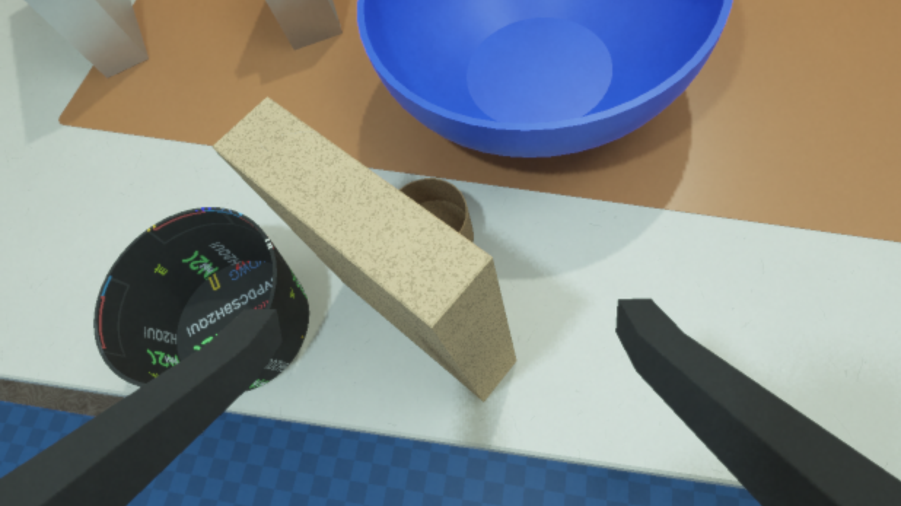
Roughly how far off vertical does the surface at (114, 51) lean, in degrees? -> 0 deg
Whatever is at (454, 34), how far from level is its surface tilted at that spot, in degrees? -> 34 deg
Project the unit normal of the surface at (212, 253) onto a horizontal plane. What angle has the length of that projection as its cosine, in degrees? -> 8 deg
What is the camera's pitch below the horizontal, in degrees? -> 64 deg
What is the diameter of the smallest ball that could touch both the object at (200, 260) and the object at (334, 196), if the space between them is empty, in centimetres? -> 1.8 centimeters
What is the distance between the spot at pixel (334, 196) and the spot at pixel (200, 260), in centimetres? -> 21.1 centimeters
